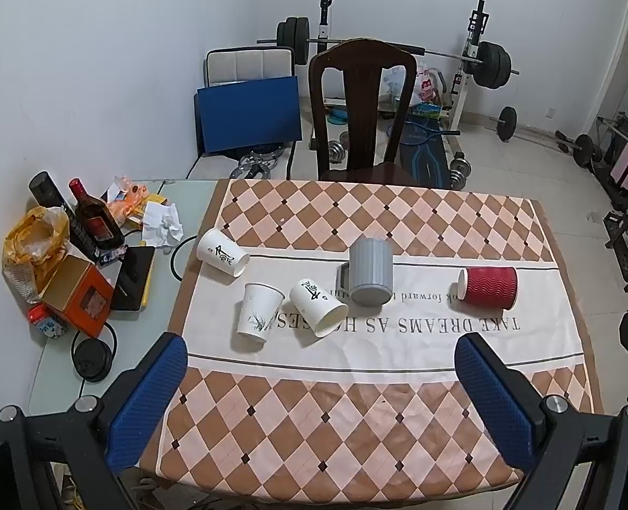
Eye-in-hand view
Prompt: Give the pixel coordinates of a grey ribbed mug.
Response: (x=370, y=271)

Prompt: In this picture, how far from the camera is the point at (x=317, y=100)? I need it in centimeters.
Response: roughly 108.9 centimeters

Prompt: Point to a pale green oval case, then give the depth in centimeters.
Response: not in the image

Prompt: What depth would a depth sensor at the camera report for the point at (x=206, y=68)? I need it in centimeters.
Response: roughly 123.4 centimeters

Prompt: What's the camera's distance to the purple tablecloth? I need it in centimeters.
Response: not in view

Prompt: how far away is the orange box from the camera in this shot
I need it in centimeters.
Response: roughly 47.1 centimeters

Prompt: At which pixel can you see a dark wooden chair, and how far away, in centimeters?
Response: (x=359, y=108), 113.8 centimeters

